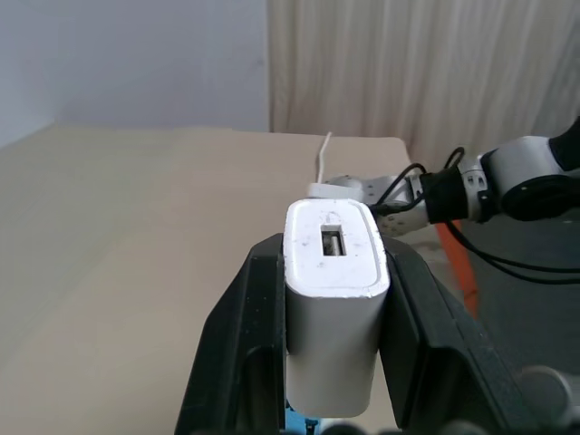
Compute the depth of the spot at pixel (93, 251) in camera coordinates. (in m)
about 0.419 m
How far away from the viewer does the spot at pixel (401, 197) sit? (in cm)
about 37.4 cm
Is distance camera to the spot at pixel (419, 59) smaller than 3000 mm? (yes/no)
yes
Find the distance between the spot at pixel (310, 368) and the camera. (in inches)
about 3.2 in
